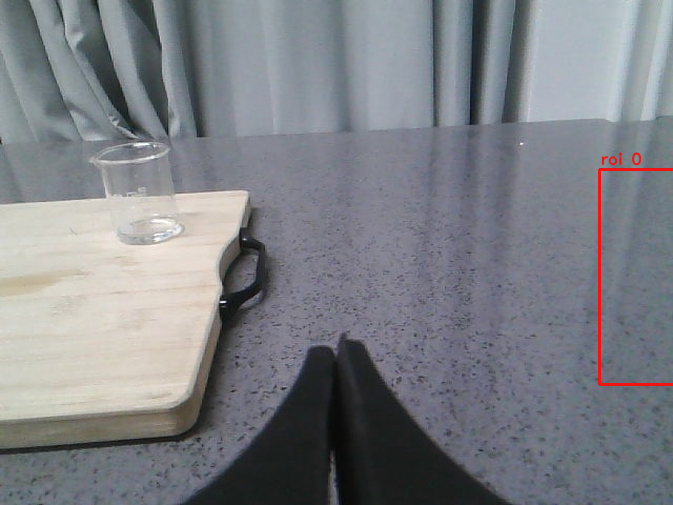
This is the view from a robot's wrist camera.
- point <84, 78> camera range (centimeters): 70.3
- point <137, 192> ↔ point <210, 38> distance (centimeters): 45.3
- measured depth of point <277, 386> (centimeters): 24.3
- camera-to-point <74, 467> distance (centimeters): 20.5
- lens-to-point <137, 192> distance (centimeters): 34.5
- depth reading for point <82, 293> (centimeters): 29.8
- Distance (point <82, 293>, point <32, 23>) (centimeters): 57.1
